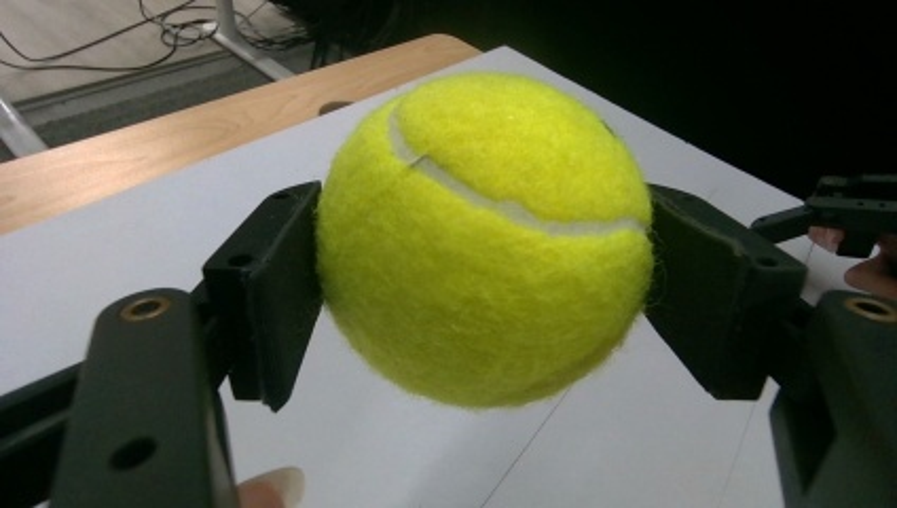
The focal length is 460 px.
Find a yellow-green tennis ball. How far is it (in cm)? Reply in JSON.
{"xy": [483, 210], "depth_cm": 7.6}
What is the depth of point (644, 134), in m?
0.49
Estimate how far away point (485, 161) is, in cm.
7.7
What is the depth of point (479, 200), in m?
0.08
